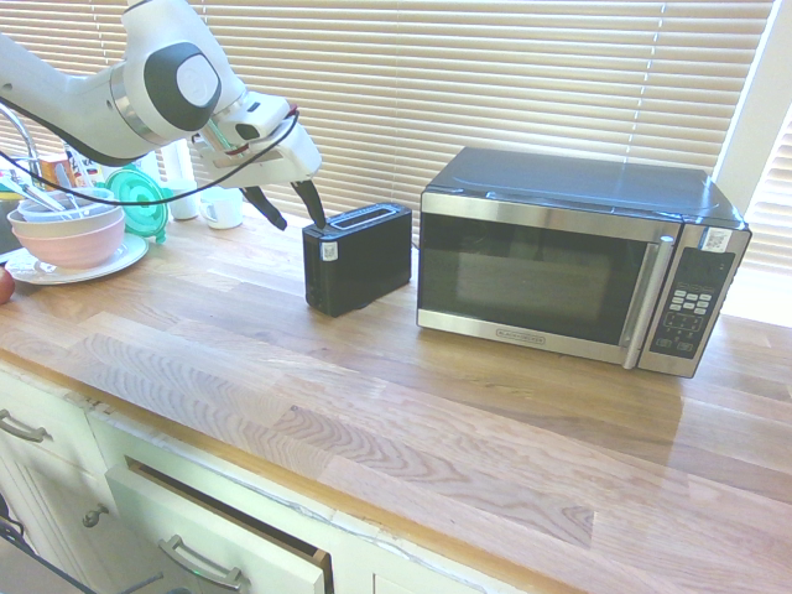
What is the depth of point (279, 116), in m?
0.616
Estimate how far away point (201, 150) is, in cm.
70.8
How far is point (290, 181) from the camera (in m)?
0.696
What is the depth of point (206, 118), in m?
0.546
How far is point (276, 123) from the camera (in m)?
0.614
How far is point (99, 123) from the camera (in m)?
0.529
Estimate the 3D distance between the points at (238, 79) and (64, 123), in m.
0.203
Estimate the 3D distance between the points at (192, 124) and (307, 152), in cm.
15.3
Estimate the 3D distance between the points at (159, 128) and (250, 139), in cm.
12.1
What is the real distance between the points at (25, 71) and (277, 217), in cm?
36.8
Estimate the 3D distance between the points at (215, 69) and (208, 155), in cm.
17.3
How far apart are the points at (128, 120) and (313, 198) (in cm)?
26.2
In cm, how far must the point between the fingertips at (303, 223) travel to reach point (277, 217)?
4.5
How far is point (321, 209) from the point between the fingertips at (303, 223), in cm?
5.6
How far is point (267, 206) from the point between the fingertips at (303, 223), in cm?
6.1
